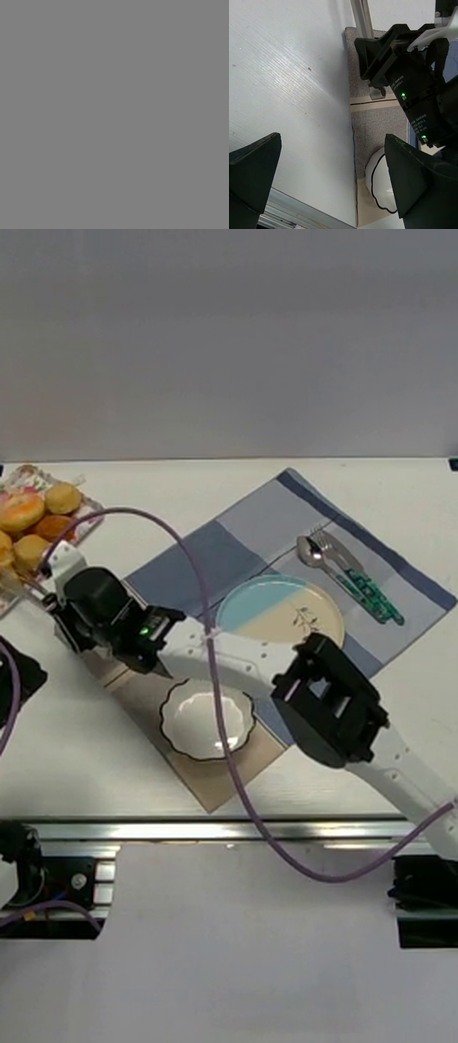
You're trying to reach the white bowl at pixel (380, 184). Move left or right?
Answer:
Right.
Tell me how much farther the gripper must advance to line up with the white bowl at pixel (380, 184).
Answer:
Around 62 mm.
